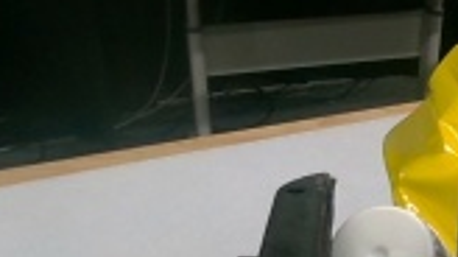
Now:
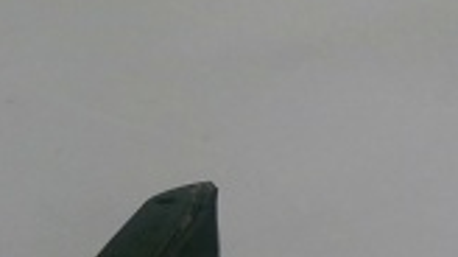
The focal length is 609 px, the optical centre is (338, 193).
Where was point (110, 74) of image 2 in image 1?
out of view
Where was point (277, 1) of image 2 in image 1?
hidden
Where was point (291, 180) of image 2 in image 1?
out of view
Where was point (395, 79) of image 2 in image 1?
out of view
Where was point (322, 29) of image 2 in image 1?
out of view
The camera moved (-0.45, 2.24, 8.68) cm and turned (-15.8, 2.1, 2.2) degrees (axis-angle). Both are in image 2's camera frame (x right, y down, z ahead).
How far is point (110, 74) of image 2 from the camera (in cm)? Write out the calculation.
Match in image 1: out of view, so can't triangulate
Depth ~ 24.9 cm
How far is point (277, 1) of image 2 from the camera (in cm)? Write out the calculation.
Match in image 1: hidden, so can't triangulate
Depth ~ 28.9 cm
